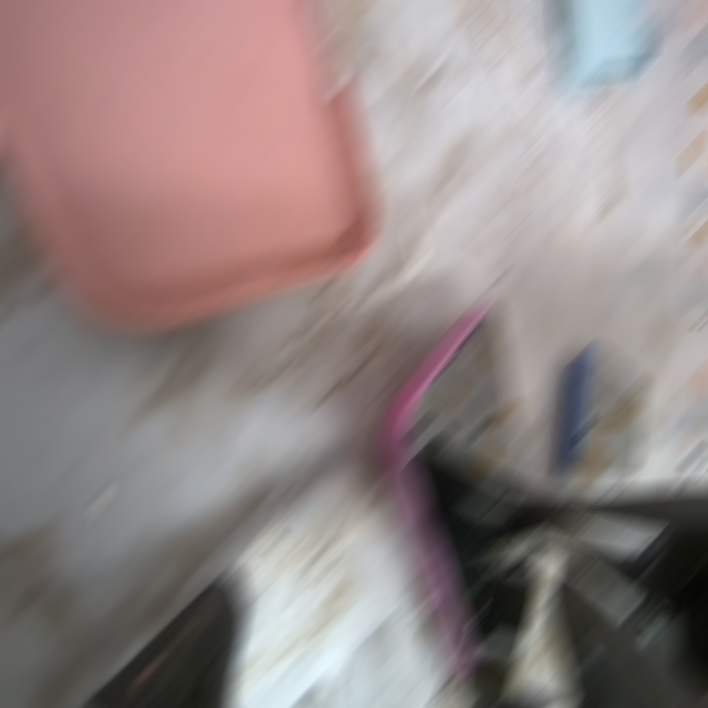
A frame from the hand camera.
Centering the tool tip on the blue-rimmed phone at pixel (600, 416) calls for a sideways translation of 12.9 cm right.
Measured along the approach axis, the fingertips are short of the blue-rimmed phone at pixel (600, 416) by 14.5 cm.
